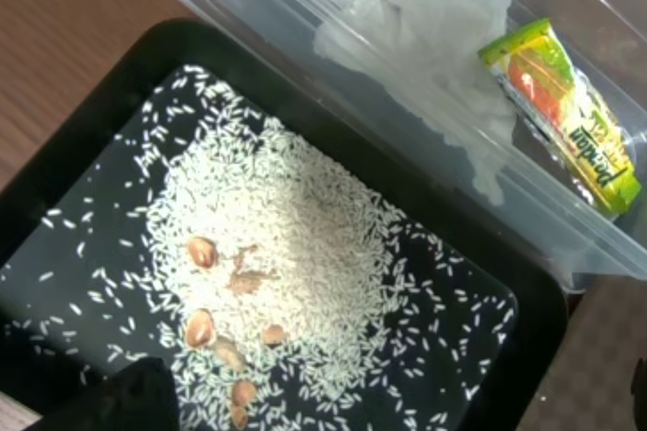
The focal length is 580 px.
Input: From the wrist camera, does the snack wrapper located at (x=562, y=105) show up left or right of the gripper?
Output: right
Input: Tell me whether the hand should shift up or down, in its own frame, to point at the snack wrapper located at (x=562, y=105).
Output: down
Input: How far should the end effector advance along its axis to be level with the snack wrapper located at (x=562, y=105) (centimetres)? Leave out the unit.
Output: 27.6
